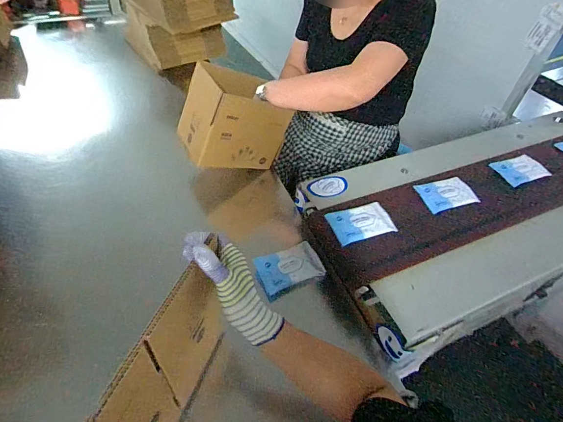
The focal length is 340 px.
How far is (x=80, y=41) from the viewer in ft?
6.967

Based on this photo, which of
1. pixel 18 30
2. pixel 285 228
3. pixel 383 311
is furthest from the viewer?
pixel 18 30

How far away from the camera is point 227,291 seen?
419 mm

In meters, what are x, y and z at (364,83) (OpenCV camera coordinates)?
(0.195, -0.299, 0.799)

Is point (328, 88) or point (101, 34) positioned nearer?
point (328, 88)

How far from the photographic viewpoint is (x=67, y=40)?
208.3 cm

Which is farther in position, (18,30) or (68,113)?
(68,113)

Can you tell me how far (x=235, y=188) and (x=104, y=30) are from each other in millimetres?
1845

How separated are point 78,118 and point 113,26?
62.9cm

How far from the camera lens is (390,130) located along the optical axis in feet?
3.889

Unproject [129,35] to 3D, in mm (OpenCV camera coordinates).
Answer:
(-677, -783, 1515)

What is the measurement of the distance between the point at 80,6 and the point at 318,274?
2266 millimetres

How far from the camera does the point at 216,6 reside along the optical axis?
136.5cm

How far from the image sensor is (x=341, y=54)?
103.1 cm

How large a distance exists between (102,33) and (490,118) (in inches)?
93.83

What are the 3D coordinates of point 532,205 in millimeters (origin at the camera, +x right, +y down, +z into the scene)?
(722, -16, 978)

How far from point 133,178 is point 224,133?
1.378 meters

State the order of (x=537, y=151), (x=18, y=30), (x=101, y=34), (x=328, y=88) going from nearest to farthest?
(x=328, y=88) < (x=537, y=151) < (x=18, y=30) < (x=101, y=34)

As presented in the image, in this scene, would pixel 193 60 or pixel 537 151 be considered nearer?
pixel 537 151

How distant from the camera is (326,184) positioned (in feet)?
2.859

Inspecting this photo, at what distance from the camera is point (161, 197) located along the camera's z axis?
2040 mm

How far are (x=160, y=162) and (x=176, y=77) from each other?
607 mm

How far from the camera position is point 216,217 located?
1052mm
